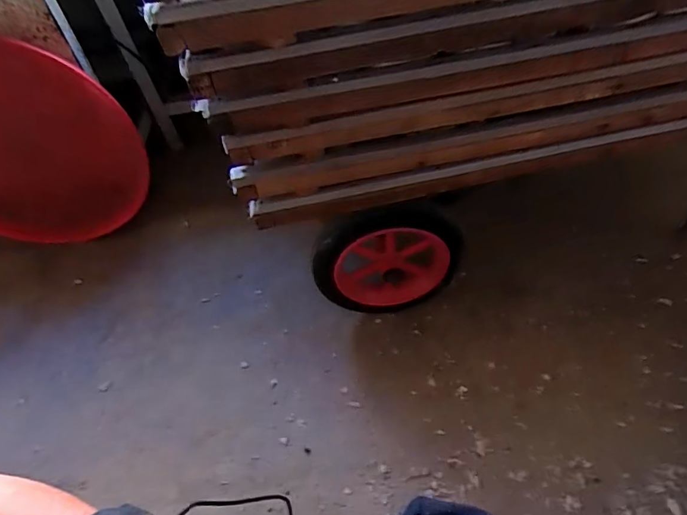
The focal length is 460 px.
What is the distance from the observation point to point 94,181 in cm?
117.4

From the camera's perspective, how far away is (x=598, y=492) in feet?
2.20

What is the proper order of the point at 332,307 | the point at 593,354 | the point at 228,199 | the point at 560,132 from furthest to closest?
1. the point at 228,199
2. the point at 332,307
3. the point at 593,354
4. the point at 560,132

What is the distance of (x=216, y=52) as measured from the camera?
1.565ft

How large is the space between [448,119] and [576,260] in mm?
588

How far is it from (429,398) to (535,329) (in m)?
0.26

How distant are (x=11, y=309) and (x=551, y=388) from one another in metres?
1.25

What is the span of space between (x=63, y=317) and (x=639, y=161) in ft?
4.44

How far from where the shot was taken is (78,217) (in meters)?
1.22

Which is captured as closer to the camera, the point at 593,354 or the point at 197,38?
the point at 197,38

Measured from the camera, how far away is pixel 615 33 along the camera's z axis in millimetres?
501

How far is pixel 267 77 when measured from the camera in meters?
0.50

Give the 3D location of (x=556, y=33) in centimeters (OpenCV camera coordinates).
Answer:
(24.0, -25.3, 49.6)

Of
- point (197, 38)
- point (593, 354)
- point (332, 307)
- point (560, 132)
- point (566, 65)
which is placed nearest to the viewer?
point (197, 38)

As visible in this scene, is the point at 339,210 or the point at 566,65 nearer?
the point at 566,65

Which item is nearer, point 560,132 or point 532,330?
point 560,132

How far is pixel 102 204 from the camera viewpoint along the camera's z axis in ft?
3.97

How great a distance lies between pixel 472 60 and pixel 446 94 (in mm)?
47

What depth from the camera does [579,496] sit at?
0.67 meters

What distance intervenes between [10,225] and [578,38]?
129.2 centimetres

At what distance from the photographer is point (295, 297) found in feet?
3.33

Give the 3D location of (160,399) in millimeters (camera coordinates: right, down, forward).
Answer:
(-345, 270, 913)

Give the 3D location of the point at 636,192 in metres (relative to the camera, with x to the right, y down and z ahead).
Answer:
(0.663, -0.146, 0.980)
